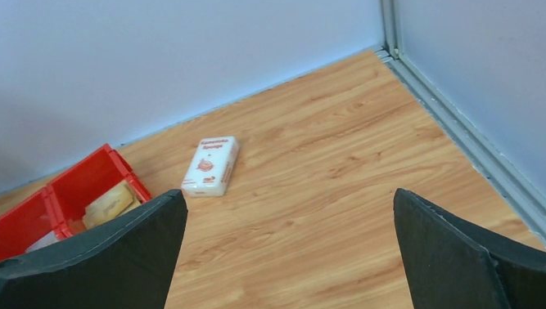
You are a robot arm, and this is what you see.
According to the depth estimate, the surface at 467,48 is 48.5 centimetres from the camera.
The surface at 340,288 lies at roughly 40.7 centimetres from the camera.
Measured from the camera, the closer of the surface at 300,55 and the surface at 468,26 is the surface at 468,26.
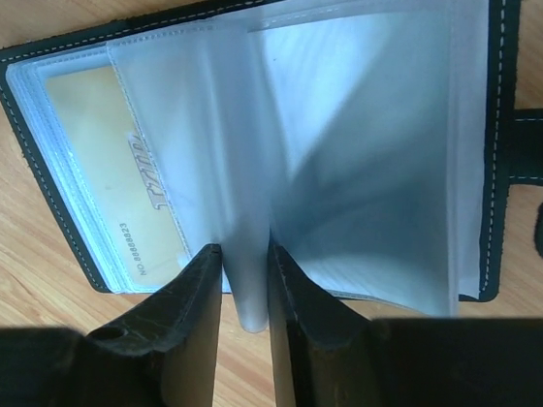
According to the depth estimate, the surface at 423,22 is 9.5 centimetres from the camera.
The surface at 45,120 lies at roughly 13.4 centimetres from the camera.
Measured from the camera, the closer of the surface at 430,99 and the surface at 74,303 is the surface at 430,99.
